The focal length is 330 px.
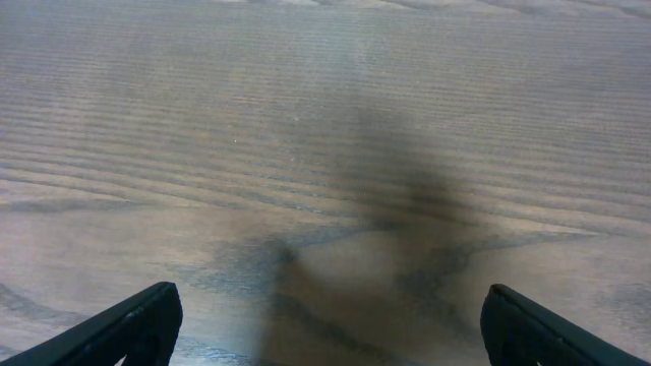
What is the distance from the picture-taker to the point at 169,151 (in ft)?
0.682

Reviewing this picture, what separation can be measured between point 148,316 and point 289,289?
0.097 meters

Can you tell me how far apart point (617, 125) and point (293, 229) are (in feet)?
0.707

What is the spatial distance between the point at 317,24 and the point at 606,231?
0.232 metres

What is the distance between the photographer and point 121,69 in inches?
9.41

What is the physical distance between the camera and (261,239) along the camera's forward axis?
18.3cm

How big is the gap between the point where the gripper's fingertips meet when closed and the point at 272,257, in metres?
0.088

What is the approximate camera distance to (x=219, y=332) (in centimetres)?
16.3

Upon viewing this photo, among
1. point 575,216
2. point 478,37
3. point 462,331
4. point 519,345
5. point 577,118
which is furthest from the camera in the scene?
point 478,37

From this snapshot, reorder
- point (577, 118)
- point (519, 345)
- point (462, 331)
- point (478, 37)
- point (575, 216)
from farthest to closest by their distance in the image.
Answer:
point (478, 37) → point (577, 118) → point (575, 216) → point (462, 331) → point (519, 345)

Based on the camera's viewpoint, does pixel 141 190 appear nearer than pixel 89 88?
Yes

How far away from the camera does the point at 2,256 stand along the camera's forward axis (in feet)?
0.596

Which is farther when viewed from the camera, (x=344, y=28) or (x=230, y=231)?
(x=344, y=28)

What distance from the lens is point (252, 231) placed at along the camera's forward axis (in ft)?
0.606

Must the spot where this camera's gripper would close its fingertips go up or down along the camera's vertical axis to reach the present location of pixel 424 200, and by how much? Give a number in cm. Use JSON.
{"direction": "up", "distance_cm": 2.4}

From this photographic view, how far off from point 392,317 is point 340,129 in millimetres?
115

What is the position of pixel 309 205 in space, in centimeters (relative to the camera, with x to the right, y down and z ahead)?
(-1.0, 1.3, 19.1)

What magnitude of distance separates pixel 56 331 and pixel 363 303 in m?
0.155

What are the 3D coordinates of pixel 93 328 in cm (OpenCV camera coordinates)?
(-4.7, 2.9, 6.5)

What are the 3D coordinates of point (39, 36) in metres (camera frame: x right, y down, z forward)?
(-0.226, -0.116, 0.256)

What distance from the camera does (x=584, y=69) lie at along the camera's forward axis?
0.753 ft

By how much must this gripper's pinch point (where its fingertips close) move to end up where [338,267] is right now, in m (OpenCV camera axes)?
(0.006, 0.011, 0.080)

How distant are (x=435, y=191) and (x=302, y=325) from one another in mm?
104

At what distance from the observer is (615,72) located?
22.8 centimetres

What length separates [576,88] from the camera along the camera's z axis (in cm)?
22.3

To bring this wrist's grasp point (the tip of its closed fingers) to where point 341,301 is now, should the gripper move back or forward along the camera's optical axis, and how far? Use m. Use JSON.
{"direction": "forward", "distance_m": 0.073}
